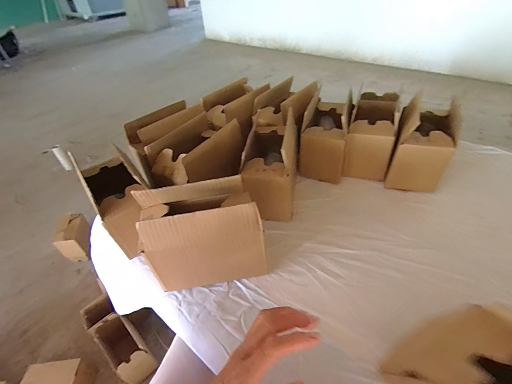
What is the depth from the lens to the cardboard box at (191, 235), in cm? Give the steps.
Opposite edges: (140, 243), (262, 224)
Real size parallel to the image plane ≈ 19.8 cm
Size in pixels = √((262 − 140)² + (243 − 224)²) = 123 px
Focal length ≈ 270 px
Distance = focal length × real size / size in pixels = 270 × 19.8 / 123 = 43.5 cm
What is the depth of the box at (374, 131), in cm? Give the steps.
Opposite edges: (385, 93), (368, 180)
Real size parallel to the image plane ≈ 20.3 cm
Size in pixels = √((385 − 368)² + (180 − 93)²) = 89 px
Distance = focal length × real size / size in pixels = 270 × 20.3 / 89 = 61.6 cm
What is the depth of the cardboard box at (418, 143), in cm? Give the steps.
Opposite edges: (453, 98), (429, 192)
Real size parallel to the image plane ≈ 20.5 cm
Size in pixels = √((453 − 429)² + (192 − 98)²) = 97 px
Distance = focal length × real size / size in pixels = 270 × 20.5 / 97 = 57.1 cm
